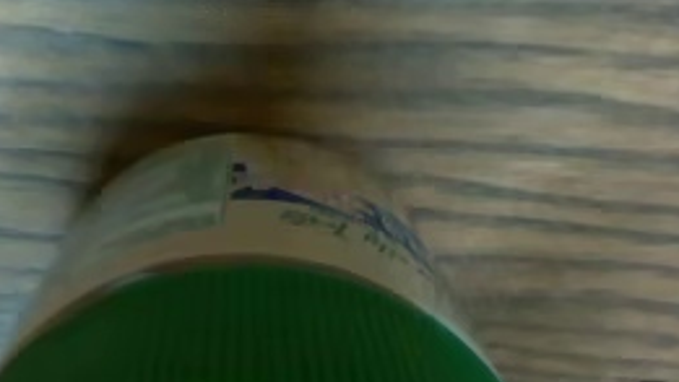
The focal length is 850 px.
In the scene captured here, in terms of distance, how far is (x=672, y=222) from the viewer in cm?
16.1

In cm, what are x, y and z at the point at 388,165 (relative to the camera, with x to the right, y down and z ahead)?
(0.8, -0.5, 15.1)

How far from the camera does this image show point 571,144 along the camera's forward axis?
0.505ft

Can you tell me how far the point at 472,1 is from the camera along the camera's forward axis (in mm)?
144

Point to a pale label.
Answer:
[217,201]

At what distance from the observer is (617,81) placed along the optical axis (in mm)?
151

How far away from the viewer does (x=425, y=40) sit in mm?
145

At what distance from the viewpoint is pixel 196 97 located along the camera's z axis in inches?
5.64

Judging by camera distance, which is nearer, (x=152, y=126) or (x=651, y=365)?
(x=152, y=126)

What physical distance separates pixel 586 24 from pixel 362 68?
0.039 metres

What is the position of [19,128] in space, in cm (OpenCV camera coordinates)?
(-5.5, -1.1, 14.1)

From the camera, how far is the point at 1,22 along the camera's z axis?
0.445ft

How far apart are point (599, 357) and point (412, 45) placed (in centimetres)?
7.0

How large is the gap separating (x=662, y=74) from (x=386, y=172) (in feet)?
0.168

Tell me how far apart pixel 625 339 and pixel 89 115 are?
0.107 meters

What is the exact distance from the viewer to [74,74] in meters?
0.140
